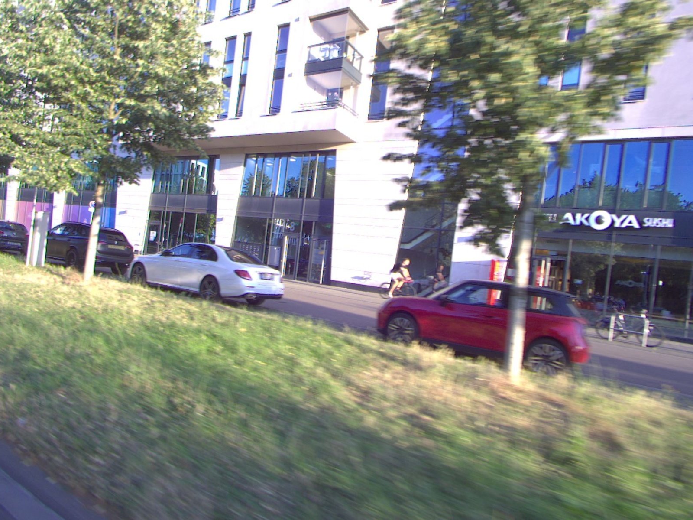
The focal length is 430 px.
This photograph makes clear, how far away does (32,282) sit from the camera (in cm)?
989

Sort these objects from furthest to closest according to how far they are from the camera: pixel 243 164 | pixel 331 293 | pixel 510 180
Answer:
pixel 243 164 → pixel 331 293 → pixel 510 180

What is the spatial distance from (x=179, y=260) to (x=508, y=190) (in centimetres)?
877

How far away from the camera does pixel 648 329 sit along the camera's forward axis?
12.6 m

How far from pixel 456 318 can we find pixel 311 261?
16.1 m

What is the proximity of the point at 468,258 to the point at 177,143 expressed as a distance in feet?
41.4

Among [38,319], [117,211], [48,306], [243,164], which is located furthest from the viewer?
[117,211]

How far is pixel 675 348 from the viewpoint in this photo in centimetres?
1322

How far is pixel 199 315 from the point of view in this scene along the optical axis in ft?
27.0

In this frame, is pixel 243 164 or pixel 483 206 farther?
pixel 243 164

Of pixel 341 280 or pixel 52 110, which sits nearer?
pixel 52 110

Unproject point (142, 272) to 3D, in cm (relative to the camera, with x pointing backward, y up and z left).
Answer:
(-1197, -33, 572)

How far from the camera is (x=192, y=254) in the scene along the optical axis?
11.1 m

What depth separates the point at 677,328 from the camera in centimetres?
1496

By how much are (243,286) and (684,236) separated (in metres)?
15.1

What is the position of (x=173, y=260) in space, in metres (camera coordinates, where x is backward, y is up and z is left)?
(-11.38, -0.01, 4.62)

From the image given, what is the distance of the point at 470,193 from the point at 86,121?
30.0 feet

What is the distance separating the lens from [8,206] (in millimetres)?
43035

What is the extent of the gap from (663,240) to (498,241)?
13159 millimetres

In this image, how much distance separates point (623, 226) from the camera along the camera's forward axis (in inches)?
623

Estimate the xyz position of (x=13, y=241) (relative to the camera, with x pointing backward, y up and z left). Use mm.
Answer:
(-18668, 784, 14558)

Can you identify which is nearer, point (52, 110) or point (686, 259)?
point (52, 110)

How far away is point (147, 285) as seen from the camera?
474 inches
